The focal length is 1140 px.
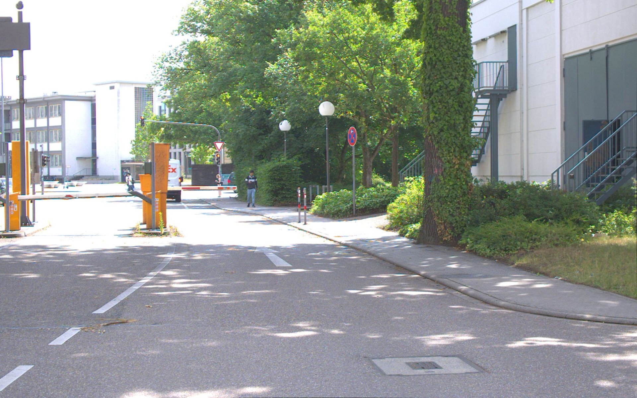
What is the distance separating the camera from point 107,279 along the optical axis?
1536 cm

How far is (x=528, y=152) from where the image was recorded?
39604mm

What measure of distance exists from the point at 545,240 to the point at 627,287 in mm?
4624

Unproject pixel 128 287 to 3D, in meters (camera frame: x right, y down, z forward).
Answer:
(-2.35, 1.15, 14.25)

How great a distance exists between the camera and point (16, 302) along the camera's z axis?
12638 mm

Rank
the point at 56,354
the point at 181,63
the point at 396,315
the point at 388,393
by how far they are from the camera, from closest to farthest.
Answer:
the point at 388,393 → the point at 56,354 → the point at 396,315 → the point at 181,63

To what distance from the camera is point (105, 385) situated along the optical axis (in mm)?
7906

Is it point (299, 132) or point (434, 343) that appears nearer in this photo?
point (434, 343)

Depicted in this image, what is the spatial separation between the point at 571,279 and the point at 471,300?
2.33 metres

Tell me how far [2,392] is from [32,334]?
2566 mm

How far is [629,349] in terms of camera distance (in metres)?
9.58

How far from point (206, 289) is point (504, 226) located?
7.14 m

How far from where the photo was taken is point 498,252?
18.4 metres

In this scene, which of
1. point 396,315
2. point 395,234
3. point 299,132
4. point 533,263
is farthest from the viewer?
point 299,132

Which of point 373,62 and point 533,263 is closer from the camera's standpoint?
point 533,263

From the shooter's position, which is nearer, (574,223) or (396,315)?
(396,315)

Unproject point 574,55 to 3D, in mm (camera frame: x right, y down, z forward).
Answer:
(8065, -4332, 35492)

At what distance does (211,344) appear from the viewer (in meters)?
9.63

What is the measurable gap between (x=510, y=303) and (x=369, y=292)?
73.8 inches

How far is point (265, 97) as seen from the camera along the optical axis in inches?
2739

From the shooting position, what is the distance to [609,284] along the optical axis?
1411 cm

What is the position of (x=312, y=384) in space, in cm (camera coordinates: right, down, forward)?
(-3, 132, 799)

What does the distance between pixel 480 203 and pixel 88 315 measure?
10842 mm
